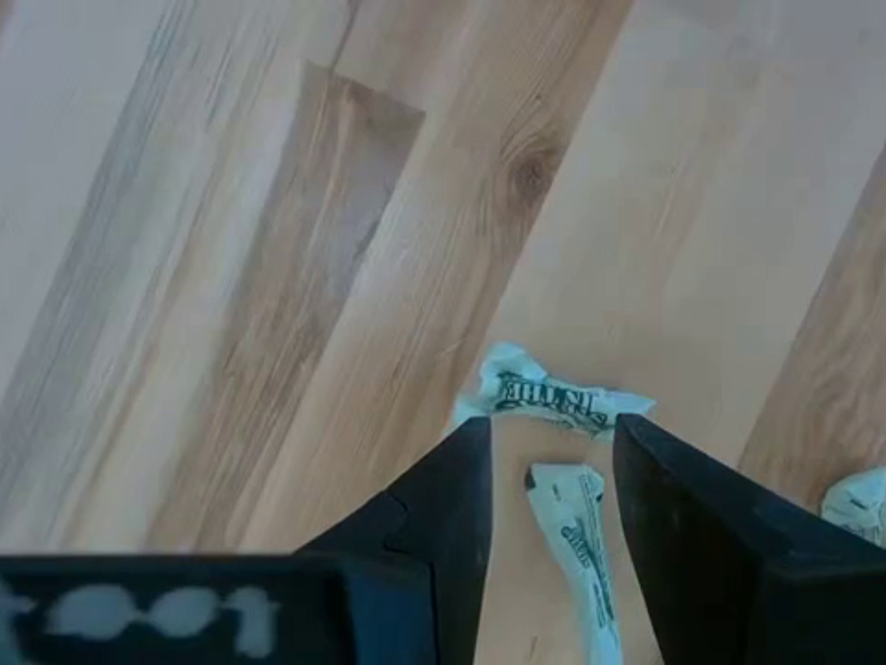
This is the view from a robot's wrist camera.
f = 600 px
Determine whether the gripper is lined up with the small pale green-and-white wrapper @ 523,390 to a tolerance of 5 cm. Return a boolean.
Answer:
True
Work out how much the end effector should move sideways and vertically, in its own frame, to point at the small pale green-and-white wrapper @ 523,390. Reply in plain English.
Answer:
To line the gripper up with the small pale green-and-white wrapper @ 523,390 in its own frame, it should move 0.5 cm left and 2.0 cm down.
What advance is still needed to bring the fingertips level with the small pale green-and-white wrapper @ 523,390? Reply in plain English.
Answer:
To be level with the small pale green-and-white wrapper @ 523,390, the gripper must still advance 6.6 cm.
